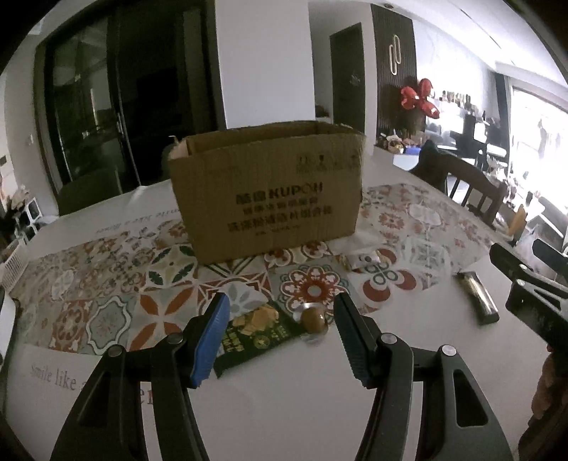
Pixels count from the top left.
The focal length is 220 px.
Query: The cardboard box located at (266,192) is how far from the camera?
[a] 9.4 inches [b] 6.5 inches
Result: a
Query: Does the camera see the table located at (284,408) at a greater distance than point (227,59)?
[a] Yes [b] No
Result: b
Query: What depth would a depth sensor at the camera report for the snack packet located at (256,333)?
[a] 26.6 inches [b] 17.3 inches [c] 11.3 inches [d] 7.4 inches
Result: d
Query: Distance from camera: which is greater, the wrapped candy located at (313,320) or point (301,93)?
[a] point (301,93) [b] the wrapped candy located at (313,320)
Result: a
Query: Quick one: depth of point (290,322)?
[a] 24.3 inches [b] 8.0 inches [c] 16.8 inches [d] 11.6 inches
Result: b
